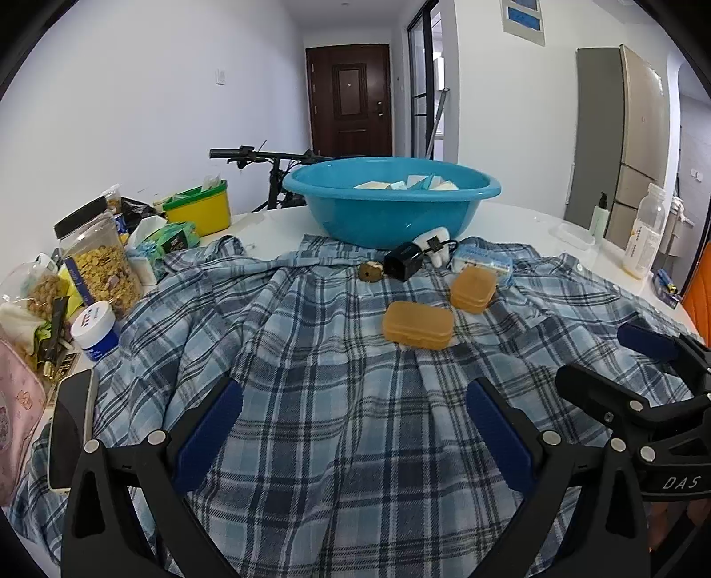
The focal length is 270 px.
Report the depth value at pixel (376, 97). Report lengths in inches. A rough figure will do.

126 inches

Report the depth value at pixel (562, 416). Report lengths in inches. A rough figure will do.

6 inches

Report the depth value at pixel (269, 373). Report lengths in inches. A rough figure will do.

8 inches

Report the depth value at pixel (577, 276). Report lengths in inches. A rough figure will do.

12 inches

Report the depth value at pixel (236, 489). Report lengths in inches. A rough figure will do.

5 inches

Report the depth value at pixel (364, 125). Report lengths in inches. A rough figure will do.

137 inches

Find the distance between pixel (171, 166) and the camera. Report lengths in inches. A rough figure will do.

29 inches

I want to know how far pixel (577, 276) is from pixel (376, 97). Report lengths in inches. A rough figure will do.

163 inches

